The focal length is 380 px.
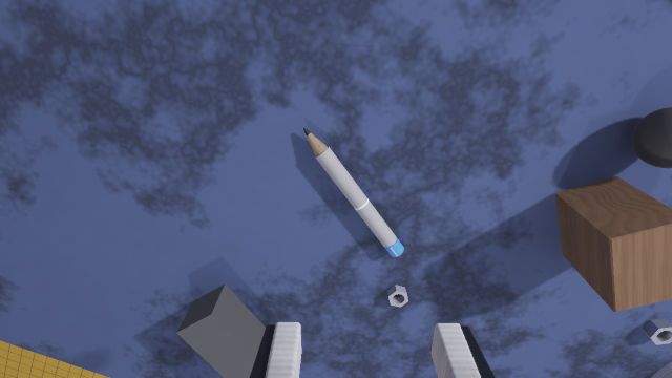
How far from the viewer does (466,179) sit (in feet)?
0.763

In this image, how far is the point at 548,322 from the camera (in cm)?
27.8

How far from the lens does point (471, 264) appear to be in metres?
0.258

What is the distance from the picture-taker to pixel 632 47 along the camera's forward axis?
200mm

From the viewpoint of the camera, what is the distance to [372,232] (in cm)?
25.0

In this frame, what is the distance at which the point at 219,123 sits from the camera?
0.222 m

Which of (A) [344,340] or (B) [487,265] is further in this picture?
(A) [344,340]

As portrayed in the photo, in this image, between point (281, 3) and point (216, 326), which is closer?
point (281, 3)

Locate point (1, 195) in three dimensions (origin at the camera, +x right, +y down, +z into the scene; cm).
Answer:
(-21.6, 0.4, 24.6)

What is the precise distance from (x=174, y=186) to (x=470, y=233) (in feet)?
0.631

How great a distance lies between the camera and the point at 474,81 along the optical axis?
209 millimetres

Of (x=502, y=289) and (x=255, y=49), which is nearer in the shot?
(x=255, y=49)

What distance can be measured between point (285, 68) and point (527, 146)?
0.147 m

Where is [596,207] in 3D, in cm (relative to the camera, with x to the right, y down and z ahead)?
(14.4, 1.0, 21.0)

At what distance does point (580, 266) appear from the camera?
0.230 meters

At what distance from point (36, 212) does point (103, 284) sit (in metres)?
0.065

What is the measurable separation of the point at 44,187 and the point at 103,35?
0.357 ft
